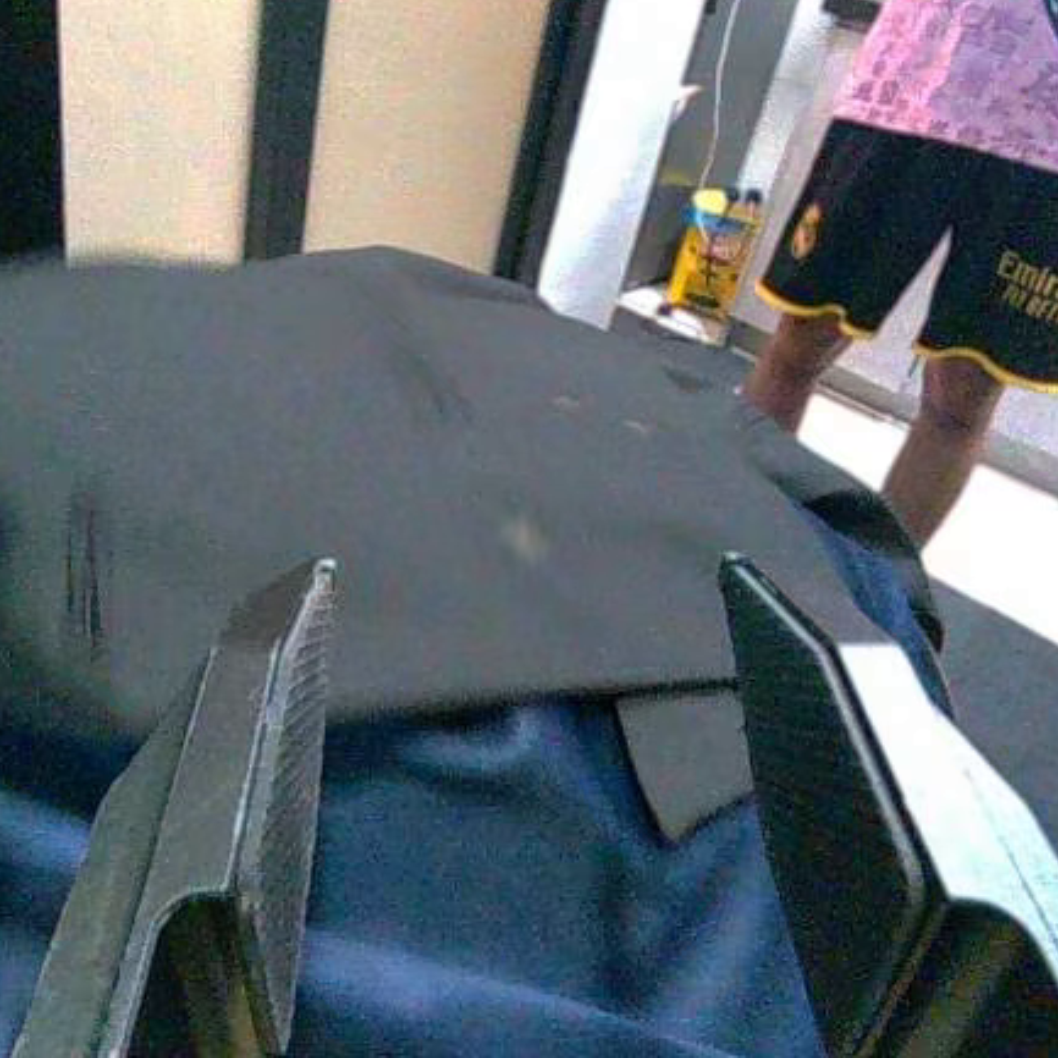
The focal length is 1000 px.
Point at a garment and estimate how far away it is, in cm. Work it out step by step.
Location: (1039, 238)
Edge pixels: (919, 351), (980, 152)
Size in the image = sqrt((980 - 919)^2 + (351 - 152)^2) = 208 px
Actual size ≈ 21.6 cm
Distance = focal length * actual size / size in the image = 1000 * 21.6 / 208 = 103.8 cm
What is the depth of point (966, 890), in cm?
6.6
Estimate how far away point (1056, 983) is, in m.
0.06
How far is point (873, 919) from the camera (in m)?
0.07
